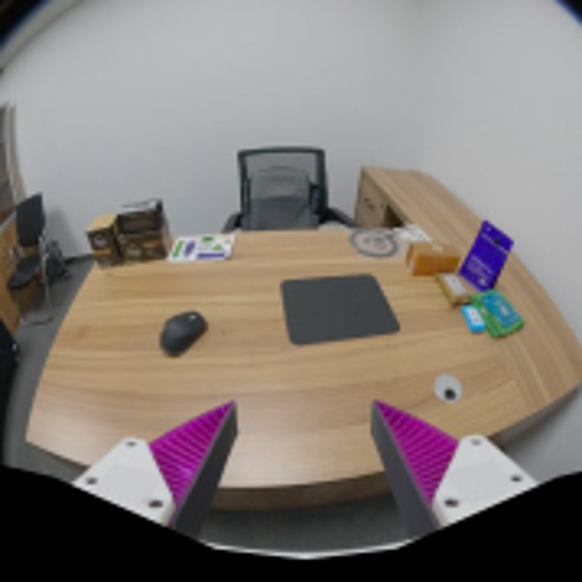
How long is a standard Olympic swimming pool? 50 metres
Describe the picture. A gripper with magenta-lined fingers faces a wooden office desk holding a mouse, a dark mat, boxes and colourful packages, with a chair behind it.
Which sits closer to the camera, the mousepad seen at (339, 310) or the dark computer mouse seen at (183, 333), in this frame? The dark computer mouse.
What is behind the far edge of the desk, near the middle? A black mesh office chair
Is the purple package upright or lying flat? The purple package is standing upright, leaning back slightly.
